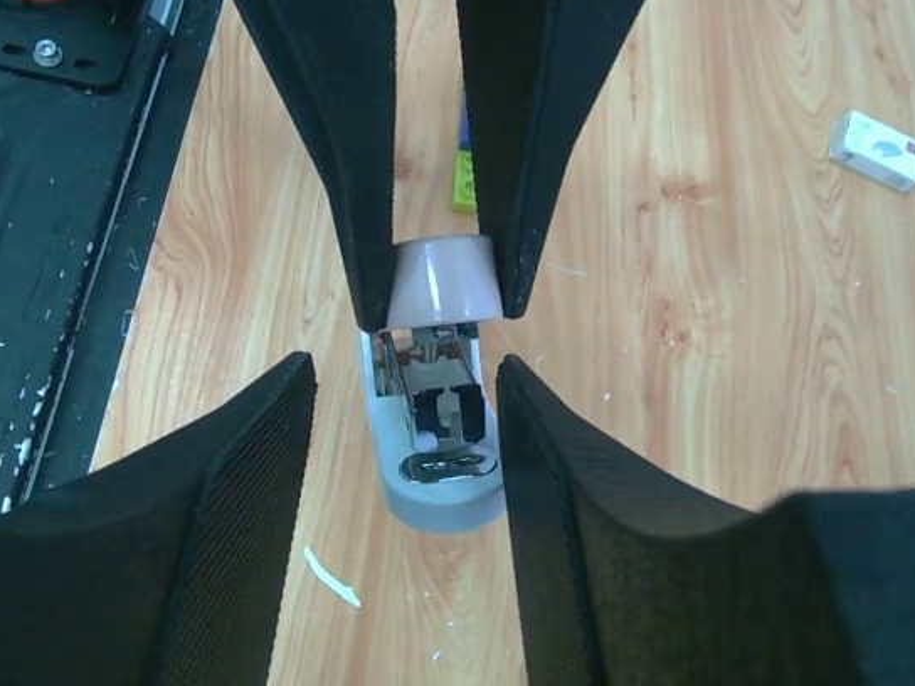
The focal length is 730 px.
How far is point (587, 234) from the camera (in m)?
0.404
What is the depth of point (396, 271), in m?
0.127
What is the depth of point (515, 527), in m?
0.124
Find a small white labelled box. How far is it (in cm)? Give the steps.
Position in the image: (872, 147)
Edges: (868, 177), (890, 128)
Span in the image = sqrt((890 - 868)^2 + (177 - 128)^2) = 54 px
Real span: about 3.5 cm
Depth = focal length * real span / span in the image = 730 * 3.5 / 54 = 47.3 cm
